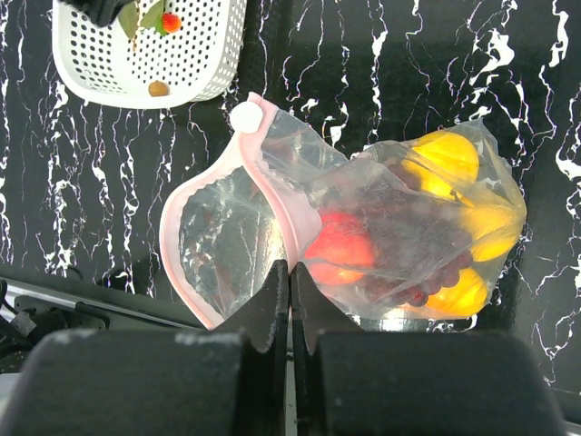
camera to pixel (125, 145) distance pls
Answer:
20.4 in
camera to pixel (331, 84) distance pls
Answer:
16.6 in
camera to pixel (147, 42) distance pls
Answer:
19.2 in
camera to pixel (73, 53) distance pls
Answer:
17.8 in
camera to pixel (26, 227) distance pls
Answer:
23.5 in
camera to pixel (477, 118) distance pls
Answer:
14.9 in
